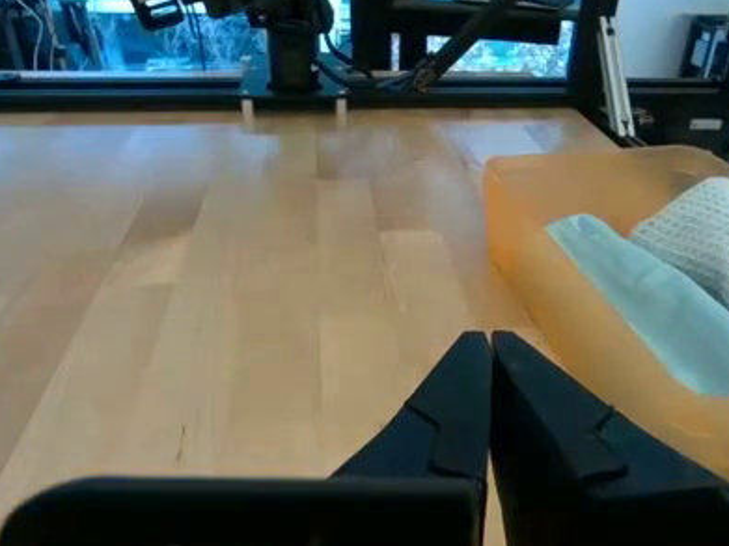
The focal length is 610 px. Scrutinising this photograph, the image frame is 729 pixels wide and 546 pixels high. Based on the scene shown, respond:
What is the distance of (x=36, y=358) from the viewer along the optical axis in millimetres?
357

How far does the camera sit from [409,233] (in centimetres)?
47.8

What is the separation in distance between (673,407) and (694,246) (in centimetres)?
15.7

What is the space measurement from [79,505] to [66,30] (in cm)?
274.3

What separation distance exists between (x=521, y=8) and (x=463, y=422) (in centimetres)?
107.0

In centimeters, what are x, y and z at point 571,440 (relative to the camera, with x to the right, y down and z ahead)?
(2.3, 1.8, 6.4)

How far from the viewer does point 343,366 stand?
0.35 metres

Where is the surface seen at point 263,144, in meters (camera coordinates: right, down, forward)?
(-0.103, -0.134, 0.641)

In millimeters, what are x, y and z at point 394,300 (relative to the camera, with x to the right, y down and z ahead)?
(21, 18, 399)

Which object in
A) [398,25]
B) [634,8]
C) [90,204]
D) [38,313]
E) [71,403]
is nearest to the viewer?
[71,403]

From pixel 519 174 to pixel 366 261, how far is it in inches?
5.14

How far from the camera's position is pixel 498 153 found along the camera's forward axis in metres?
0.63

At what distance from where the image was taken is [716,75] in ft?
2.65

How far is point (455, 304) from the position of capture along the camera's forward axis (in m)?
0.39

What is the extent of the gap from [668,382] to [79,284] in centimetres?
36.2

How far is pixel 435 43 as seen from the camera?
1.13 metres

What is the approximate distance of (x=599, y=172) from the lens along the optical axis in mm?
455

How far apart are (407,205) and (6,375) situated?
0.31m

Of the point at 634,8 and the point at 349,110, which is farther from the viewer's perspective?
the point at 634,8

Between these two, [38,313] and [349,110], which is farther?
[349,110]

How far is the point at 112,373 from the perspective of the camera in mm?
345

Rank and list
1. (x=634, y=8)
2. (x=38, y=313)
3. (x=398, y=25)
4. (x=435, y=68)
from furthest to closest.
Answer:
(x=634, y=8) > (x=398, y=25) > (x=435, y=68) > (x=38, y=313)

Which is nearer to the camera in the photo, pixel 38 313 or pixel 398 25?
pixel 38 313
